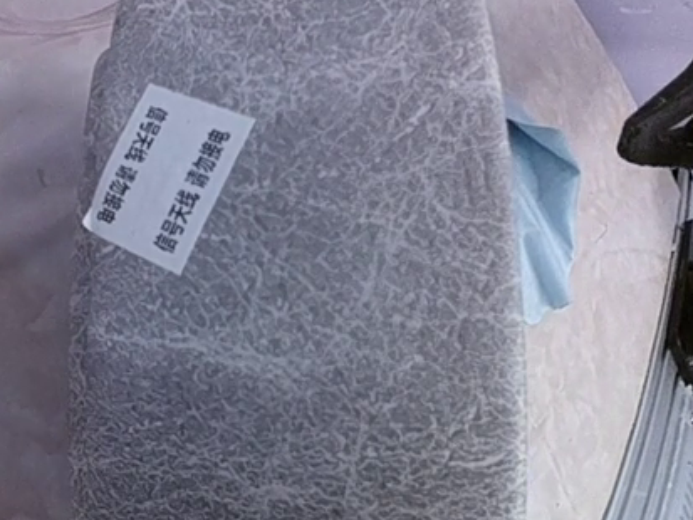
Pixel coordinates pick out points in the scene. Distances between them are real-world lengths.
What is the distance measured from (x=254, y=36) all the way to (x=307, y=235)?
0.111 ft

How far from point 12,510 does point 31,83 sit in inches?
4.86

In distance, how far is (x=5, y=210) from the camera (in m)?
0.143

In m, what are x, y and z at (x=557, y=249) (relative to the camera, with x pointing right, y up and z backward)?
(0.118, 0.006, -0.318)

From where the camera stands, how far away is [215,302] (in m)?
0.081

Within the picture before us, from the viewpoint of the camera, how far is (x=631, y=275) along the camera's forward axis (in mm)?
406

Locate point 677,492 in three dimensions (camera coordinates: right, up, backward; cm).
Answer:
(24.8, -16.9, -37.0)

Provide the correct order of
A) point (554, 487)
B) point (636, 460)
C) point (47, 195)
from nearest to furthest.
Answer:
point (47, 195), point (554, 487), point (636, 460)

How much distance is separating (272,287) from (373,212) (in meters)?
0.017

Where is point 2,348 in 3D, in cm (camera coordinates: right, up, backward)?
(-8.8, -2.3, -13.3)

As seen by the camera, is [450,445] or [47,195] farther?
[47,195]

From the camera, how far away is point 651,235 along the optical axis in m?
0.464

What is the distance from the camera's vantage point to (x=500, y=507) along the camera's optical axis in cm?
7.5

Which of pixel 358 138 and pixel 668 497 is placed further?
pixel 668 497

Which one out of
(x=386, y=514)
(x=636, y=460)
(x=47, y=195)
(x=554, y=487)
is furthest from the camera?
(x=636, y=460)

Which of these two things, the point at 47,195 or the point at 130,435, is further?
the point at 47,195

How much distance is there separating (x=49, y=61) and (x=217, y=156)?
11.7cm

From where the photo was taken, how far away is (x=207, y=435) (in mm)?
78

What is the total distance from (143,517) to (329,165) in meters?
0.058

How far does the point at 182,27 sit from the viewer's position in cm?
9.0

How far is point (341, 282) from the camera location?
8.1 centimetres

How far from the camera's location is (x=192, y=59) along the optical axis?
3.49 inches

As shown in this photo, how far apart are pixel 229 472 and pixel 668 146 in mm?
172
